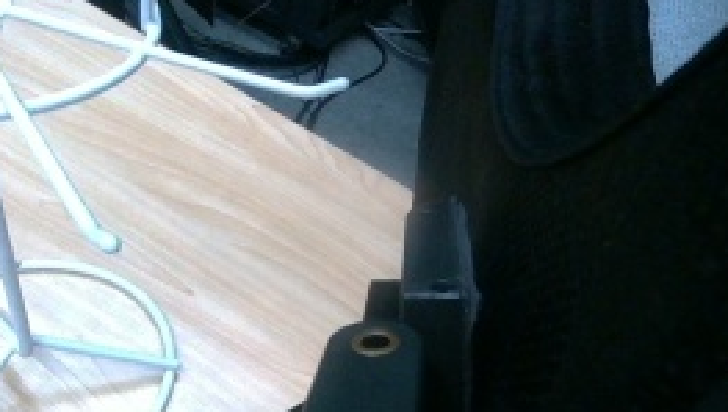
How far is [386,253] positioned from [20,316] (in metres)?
0.236

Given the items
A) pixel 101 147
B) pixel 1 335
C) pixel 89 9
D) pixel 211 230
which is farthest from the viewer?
pixel 89 9

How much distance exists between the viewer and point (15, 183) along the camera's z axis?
0.396m

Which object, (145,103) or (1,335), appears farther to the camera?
(145,103)

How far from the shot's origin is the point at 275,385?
0.336 m

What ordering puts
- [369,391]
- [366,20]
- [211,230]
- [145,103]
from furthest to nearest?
[366,20] → [145,103] → [211,230] → [369,391]

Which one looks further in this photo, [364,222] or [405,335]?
[364,222]

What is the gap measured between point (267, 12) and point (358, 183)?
134.8 cm

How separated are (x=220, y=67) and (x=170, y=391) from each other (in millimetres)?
205

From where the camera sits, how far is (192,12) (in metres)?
1.765

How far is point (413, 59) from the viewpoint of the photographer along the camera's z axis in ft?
6.885

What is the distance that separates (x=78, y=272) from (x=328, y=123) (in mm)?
1381

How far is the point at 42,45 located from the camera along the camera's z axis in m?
0.505

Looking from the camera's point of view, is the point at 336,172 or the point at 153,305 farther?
the point at 336,172

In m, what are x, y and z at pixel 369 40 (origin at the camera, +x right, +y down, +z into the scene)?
(0.025, -0.561, 2.057)

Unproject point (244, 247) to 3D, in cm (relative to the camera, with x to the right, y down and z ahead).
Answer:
(-7.7, 2.8, 40.5)

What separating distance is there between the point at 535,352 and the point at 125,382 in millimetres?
294

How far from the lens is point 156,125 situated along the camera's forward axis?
472 millimetres

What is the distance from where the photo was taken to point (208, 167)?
0.453m

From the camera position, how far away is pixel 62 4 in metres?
0.555

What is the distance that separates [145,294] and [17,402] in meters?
0.082

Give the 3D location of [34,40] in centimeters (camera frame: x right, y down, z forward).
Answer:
(-26.0, -13.2, 50.7)

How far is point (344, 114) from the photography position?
1761 millimetres
